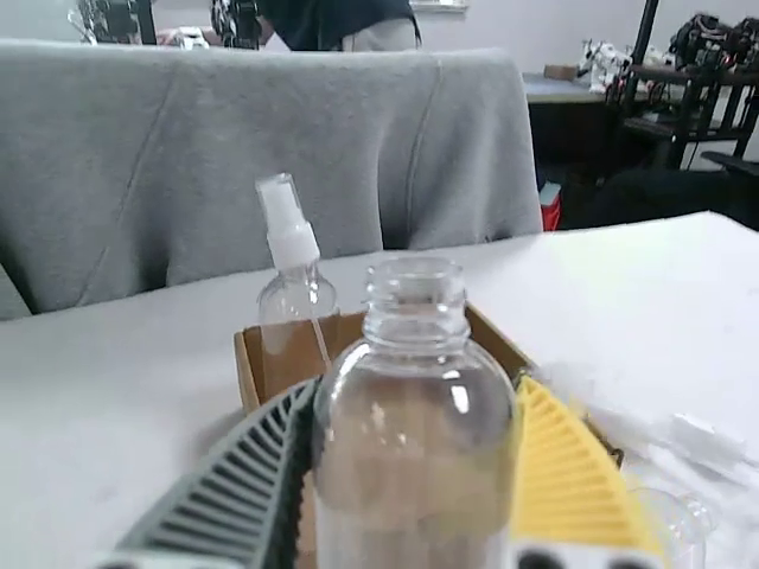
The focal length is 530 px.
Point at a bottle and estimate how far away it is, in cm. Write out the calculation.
Location: (415, 408)
Edges: (314, 413), (514, 413)
Span in pixels = 514 − 314 = 200 px
Physical span ≈ 3.9 cm
Distance from the camera = focal length × physical span ÷ span in pixels = 530 × 3.9 ÷ 200 = 10.3 cm
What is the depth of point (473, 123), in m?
0.523
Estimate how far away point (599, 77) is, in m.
1.954
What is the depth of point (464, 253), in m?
0.533
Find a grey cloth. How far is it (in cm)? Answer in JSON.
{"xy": [135, 148], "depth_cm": 42.9}
